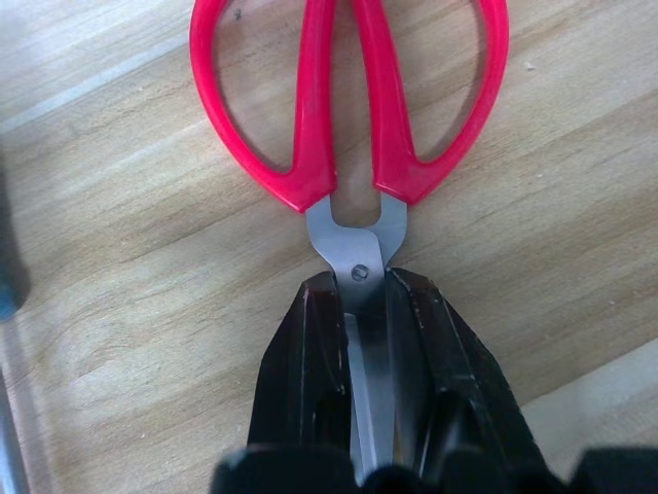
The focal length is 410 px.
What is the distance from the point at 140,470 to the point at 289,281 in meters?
0.064

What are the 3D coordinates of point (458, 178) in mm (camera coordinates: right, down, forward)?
(35, -19, 108)

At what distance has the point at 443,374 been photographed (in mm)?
67

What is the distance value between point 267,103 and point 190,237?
0.142ft

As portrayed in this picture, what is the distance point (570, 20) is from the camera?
0.363 feet

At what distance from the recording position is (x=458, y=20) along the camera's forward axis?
11.2cm

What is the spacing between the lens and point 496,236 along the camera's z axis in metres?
0.106

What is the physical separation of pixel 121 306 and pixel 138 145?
1.82 inches

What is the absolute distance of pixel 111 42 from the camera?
0.123 metres

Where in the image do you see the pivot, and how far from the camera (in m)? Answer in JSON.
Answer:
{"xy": [361, 273], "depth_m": 0.099}

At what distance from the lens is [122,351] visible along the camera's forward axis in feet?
0.362

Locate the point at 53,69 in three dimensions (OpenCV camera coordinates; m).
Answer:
(-0.085, -0.056, 0.124)

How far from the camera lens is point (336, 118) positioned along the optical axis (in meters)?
0.112

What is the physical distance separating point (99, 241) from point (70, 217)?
0.039ft

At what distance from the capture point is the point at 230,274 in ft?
0.363
